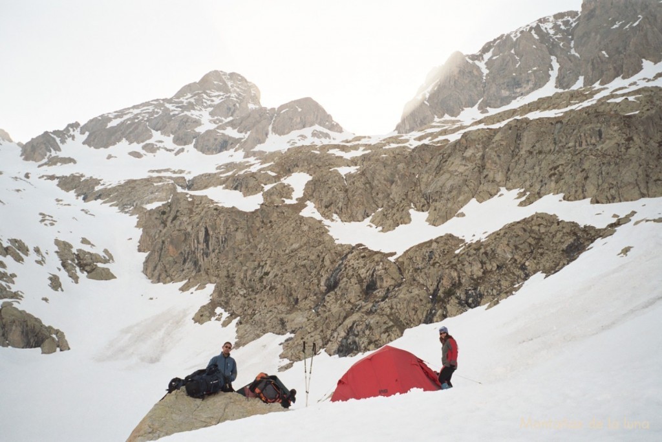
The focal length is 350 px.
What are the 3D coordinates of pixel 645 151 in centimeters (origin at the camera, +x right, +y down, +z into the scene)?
(3391, -746, 3731)

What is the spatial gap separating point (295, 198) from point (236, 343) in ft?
95.2

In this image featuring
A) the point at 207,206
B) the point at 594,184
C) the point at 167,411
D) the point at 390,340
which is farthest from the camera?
the point at 207,206

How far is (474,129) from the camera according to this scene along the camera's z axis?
2532 inches

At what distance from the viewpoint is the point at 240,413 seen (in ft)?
33.8

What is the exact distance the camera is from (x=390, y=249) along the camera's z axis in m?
44.2

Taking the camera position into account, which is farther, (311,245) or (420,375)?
(311,245)

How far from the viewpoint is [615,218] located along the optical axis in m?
32.2

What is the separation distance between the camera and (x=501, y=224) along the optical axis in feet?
126

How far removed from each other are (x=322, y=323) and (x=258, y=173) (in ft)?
148

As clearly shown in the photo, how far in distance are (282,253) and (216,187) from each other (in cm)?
3480

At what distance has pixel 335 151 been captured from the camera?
7888 centimetres

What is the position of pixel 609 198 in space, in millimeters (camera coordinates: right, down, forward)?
(28550, -2255, 35500)

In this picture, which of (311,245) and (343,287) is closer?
(343,287)

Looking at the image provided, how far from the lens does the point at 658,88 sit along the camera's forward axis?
4809 centimetres

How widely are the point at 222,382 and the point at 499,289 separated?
1054 inches

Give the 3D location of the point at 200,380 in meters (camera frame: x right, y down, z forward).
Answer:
(-4.19, 5.09, 11.09)

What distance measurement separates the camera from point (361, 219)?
55.7 m

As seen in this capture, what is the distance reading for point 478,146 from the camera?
53.8 meters

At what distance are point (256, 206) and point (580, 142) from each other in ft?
161

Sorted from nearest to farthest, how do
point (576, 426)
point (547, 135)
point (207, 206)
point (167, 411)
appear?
1. point (576, 426)
2. point (167, 411)
3. point (547, 135)
4. point (207, 206)

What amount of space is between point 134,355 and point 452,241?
39961 millimetres

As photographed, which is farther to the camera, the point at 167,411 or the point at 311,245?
the point at 311,245
